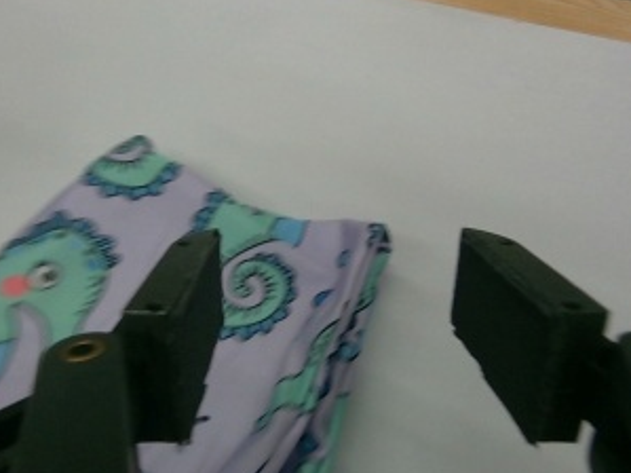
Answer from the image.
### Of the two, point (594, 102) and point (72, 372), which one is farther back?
point (594, 102)

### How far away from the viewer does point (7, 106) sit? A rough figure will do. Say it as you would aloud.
twenty-four centimetres

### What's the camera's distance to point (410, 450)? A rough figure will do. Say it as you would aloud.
fourteen centimetres

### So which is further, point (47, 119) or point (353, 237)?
point (47, 119)

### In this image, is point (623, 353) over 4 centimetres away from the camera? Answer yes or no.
yes

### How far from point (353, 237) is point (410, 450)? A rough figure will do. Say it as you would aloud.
seven centimetres

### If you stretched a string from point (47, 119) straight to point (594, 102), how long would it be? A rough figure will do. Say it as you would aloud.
twenty-eight centimetres

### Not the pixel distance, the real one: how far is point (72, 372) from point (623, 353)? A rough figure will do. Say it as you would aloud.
eight centimetres

